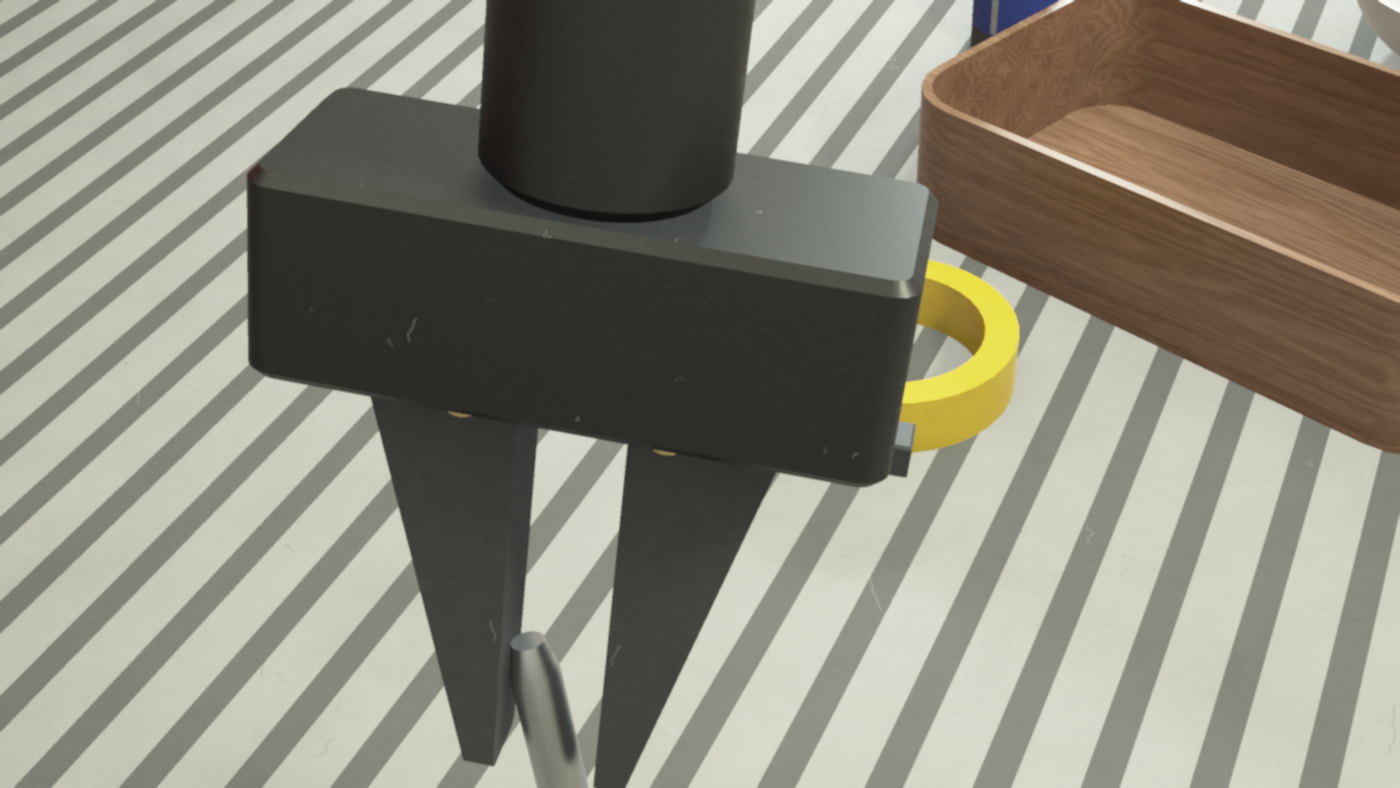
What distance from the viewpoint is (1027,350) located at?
0.78 m

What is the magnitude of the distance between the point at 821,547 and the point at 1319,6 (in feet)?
1.69

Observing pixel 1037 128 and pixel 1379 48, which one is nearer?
pixel 1037 128

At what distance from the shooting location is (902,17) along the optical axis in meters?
1.02

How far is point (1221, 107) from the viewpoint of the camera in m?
0.90

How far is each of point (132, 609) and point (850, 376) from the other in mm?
444

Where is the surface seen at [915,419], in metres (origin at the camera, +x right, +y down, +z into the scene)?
(0.081, 0.010, 0.718)

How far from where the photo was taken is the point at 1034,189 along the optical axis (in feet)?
2.59

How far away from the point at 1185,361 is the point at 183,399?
402mm

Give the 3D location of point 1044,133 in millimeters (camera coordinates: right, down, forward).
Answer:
(164, -124, 915)

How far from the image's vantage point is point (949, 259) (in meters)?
0.83

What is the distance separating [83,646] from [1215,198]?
52.0cm

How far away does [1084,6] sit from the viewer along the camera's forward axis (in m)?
0.90

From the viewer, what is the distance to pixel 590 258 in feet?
0.95

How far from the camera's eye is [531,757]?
1.181 ft

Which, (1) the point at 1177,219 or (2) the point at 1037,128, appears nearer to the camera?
(1) the point at 1177,219

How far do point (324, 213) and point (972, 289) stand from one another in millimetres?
508

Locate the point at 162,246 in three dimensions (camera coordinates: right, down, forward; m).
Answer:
(-0.241, -0.066, 0.858)

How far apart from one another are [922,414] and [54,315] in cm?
37.3

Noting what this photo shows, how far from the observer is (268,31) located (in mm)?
1029

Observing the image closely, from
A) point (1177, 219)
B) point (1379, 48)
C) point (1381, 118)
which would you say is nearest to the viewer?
point (1177, 219)

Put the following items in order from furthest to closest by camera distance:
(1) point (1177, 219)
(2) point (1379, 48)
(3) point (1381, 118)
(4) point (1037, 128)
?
1. (2) point (1379, 48)
2. (4) point (1037, 128)
3. (3) point (1381, 118)
4. (1) point (1177, 219)

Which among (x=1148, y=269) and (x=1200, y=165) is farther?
(x=1200, y=165)
